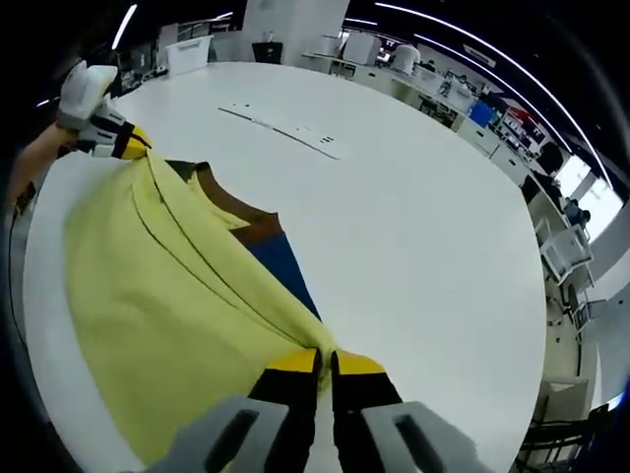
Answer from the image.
**Question:** Give me the depth of the spot at pixel x=407, y=411. Use cm. Number only.
**Answer:** 5.2

**Question:** Let me know the depth of the spot at pixel x=416, y=263. Use cm. Number only.
**Answer:** 18.2

**Question:** Given the yellow garment near x=167, y=296 and the spot at pixel x=341, y=190, return the one farther from the camera.
**Answer:** spot at pixel x=341, y=190

**Question:** At which pixel can you see any strip, and how far away, in cm?
**Answer:** x=294, y=138, 26.0 cm

